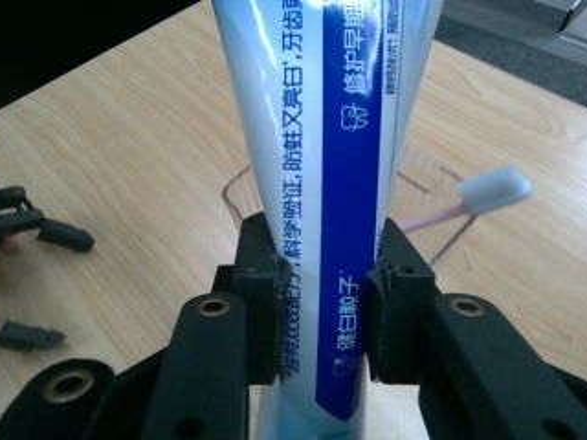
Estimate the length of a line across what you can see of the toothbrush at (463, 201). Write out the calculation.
True size ≈ 1.4 cm
Endpoints: (458, 186), (468, 214)
Apparent size = sqrt((468 - 458)^2 + (214 - 186)^2) = 30 px
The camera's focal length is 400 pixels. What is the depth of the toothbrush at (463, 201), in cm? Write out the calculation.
Depth = focal length * true size / apparent size = 400 * 1.4 / 30 = 18.7 cm
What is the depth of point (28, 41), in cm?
64.1
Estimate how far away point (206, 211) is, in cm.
34.7
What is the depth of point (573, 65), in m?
1.271
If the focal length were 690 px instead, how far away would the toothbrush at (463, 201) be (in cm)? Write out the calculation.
Depth = focal length * true size / apparent size = 690 * 1.4 / 30 = 32.2 cm
